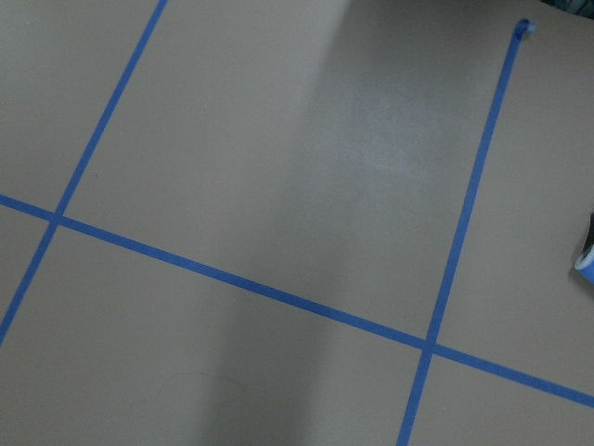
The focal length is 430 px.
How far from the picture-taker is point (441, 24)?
19.11 inches

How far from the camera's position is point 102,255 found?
0.440 metres

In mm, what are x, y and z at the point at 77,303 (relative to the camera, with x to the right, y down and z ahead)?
(-221, 82, 430)

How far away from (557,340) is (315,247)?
0.245 m

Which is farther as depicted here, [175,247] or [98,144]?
[98,144]

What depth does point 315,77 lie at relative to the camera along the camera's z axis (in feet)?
1.564

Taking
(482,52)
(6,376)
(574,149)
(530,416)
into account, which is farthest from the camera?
(482,52)

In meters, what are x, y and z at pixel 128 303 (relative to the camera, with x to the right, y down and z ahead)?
(-0.169, 0.081, 0.428)

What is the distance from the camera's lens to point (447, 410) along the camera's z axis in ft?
1.293

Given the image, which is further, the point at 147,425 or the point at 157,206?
the point at 157,206

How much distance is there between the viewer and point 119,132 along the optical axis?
0.472 metres

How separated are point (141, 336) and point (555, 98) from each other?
49.7cm

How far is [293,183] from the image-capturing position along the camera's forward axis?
450 millimetres

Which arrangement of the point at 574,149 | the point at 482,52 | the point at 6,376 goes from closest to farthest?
the point at 6,376 → the point at 574,149 → the point at 482,52

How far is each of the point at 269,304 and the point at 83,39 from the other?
378 mm

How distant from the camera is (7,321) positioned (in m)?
0.429

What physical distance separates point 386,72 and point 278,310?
28.4 centimetres

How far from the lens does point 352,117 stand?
0.464 m

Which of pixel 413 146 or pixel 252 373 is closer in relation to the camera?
pixel 252 373

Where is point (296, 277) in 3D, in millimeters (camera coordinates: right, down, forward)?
(-2, 55, 427)

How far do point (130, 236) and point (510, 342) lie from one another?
389 mm

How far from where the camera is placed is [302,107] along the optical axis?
0.469 metres

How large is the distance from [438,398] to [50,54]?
22.05 inches
